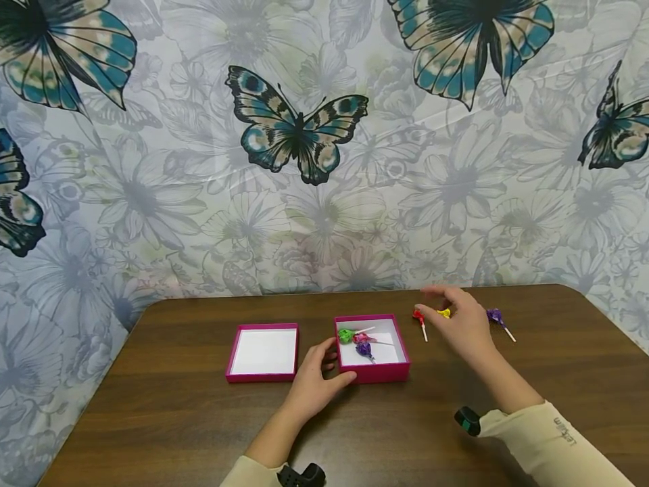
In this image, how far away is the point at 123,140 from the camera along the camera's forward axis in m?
0.49

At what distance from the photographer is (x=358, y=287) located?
30.38 inches

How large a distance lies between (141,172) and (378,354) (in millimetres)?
551

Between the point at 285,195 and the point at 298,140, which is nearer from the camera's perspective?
the point at 298,140

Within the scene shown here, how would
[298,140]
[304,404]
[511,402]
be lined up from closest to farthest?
[511,402] → [304,404] → [298,140]

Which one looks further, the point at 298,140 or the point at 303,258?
the point at 303,258

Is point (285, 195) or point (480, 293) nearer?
point (285, 195)

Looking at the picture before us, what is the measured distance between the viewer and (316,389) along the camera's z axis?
47.0 cm

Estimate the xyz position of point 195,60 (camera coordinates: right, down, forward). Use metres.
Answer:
(-0.190, -0.298, 0.457)

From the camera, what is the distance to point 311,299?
0.72 metres

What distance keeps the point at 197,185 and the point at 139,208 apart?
0.433ft

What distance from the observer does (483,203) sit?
0.63 m

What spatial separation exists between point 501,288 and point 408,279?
0.23 m

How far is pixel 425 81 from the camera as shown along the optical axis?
18.86 inches

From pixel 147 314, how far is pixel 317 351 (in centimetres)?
43.0

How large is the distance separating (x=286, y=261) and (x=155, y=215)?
290mm

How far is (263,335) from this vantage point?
1.992 ft

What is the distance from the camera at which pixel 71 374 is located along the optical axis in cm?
49.3

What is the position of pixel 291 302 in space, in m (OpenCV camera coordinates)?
(-0.076, 0.151, 0.717)

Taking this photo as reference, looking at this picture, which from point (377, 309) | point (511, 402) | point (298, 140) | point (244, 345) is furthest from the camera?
point (377, 309)

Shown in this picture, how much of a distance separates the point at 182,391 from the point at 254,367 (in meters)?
0.13

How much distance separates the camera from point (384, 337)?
618 mm

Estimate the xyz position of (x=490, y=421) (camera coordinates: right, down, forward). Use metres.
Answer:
(0.209, 0.248, 0.398)
